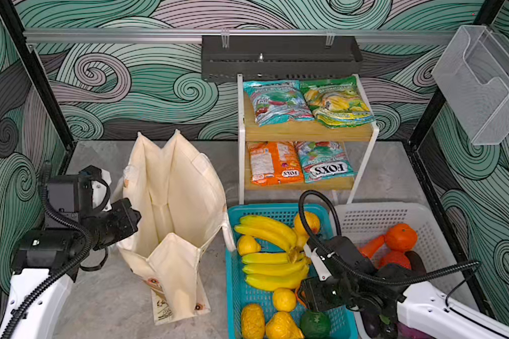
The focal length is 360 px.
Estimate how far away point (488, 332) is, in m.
0.47
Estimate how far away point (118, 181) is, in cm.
75.9
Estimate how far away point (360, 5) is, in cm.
92.7
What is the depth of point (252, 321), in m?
0.81
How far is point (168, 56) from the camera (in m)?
1.03
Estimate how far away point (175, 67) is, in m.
1.06
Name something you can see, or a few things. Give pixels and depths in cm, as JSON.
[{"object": "small yellow lemon", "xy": [246, 245], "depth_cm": 93.3}, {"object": "green-yellow candy bag", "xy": [335, 104], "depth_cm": 79.3}, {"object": "yellow pear", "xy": [282, 329], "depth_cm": 78.6}, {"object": "orange candy bag", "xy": [271, 162], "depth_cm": 93.3}, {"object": "blue-red candy bag", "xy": [272, 102], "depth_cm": 79.3}, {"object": "green Fox's candy bag", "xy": [320, 159], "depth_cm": 93.0}]
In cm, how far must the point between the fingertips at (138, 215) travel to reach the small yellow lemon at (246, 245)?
31.2
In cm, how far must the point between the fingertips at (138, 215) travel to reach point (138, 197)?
4.3
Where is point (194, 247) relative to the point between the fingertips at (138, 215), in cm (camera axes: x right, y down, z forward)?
12.4, 4.8, -9.0
